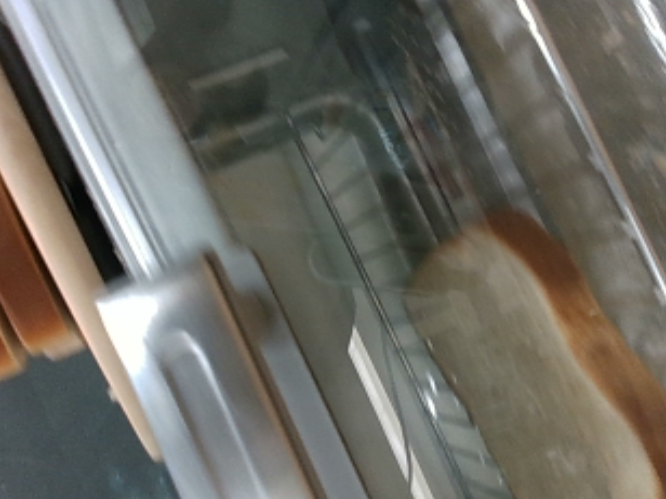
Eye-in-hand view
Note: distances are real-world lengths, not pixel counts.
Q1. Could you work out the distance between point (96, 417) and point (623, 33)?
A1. Straight line: 15.8 inches.

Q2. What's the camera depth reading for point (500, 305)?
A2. Depth: 8.3 inches.

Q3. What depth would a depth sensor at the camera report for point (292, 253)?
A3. It's 15.0 inches away.

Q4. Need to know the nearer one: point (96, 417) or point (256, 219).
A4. point (256, 219)

